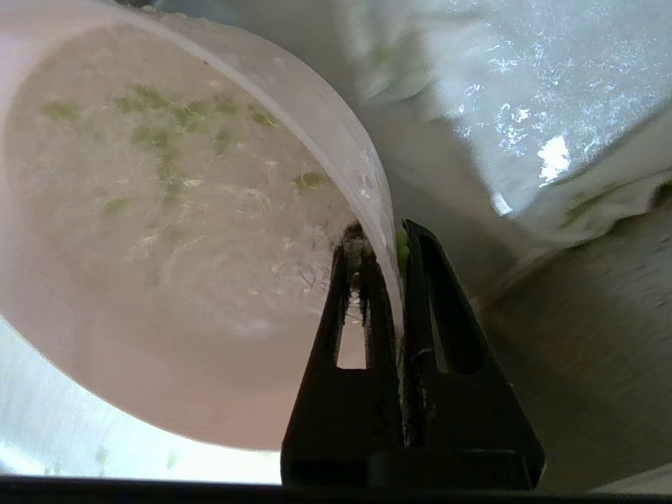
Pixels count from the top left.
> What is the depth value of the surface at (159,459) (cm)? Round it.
31
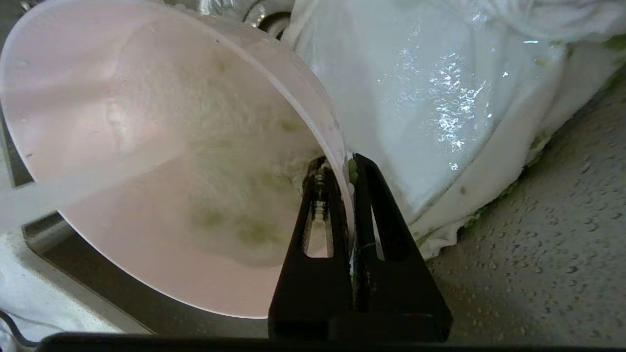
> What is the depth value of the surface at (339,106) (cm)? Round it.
33
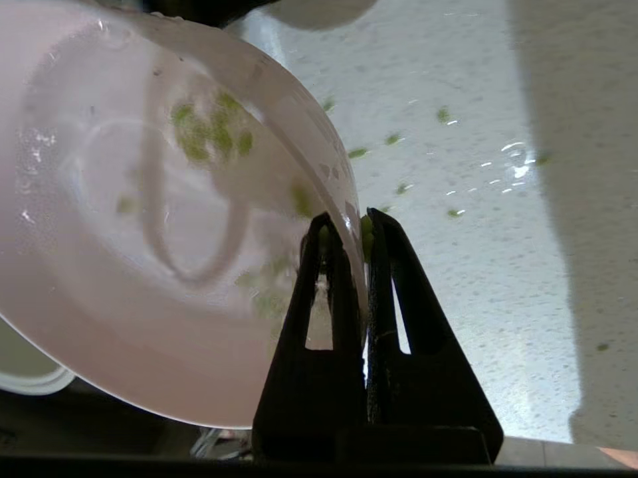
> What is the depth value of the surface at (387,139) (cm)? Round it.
29
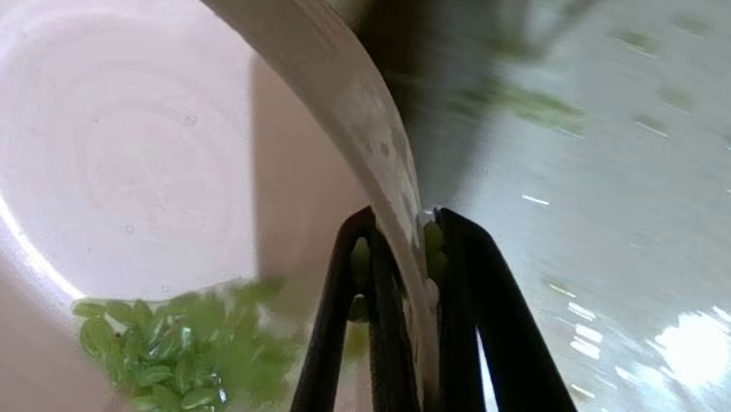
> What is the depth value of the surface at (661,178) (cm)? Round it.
40
